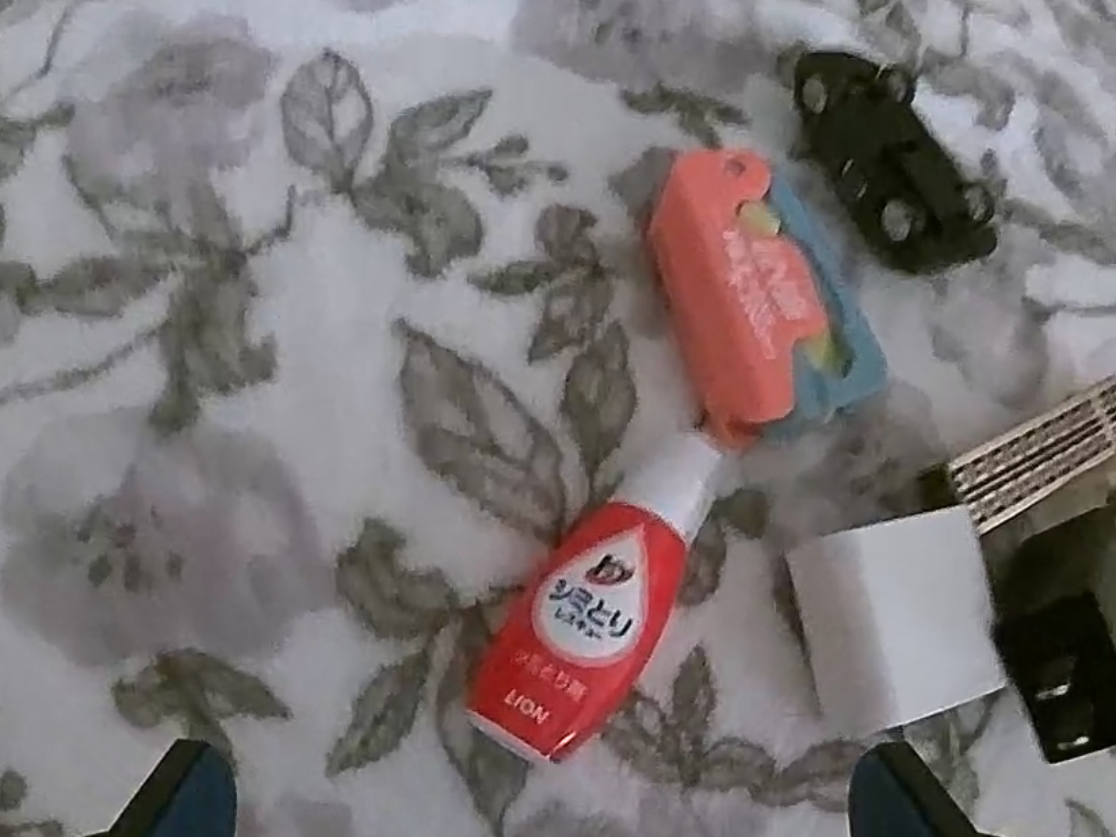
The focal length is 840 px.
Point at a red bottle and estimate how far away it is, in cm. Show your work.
Pixel: (581, 630)
Endpoints: (550, 558), (664, 627)
Apparent size = √((664 − 550)² + (627 − 558)²) = 133 px
Physical size ≈ 2.6 cm
Depth = focal length × physical size ÷ apparent size = 840 × 2.6 ÷ 133 = 16.4 cm
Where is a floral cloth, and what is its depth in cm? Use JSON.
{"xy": [69, 293], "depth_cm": 17.4}
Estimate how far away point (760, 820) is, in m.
0.17
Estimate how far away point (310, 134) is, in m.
0.19
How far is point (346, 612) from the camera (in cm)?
16.9
